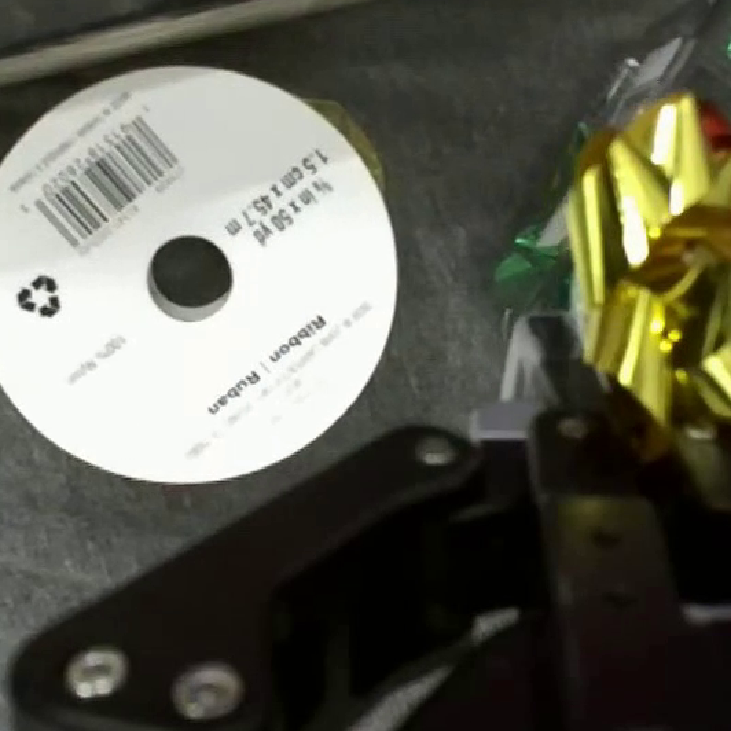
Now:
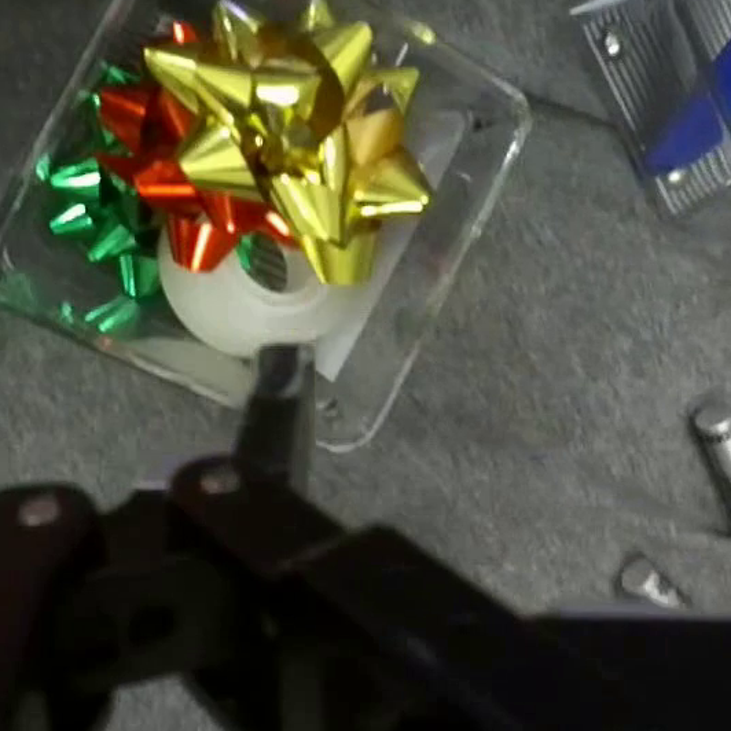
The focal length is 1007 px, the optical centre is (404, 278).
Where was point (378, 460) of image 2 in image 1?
out of view
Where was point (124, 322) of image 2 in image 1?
hidden
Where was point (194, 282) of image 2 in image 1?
hidden
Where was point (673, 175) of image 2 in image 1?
out of view
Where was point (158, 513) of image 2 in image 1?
on the gripper
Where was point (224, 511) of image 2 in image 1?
on the gripper
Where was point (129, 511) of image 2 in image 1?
on the gripper
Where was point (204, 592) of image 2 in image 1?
on the gripper
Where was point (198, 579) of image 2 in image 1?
on the gripper
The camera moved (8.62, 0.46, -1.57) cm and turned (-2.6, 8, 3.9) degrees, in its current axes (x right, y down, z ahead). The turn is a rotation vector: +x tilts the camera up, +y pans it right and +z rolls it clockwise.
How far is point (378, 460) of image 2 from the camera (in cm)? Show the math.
In image 1: out of view, so can't triangulate
Depth ≈ 32.9 cm
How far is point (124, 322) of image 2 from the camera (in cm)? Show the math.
In image 1: hidden, so can't triangulate
Depth ≈ 25.7 cm
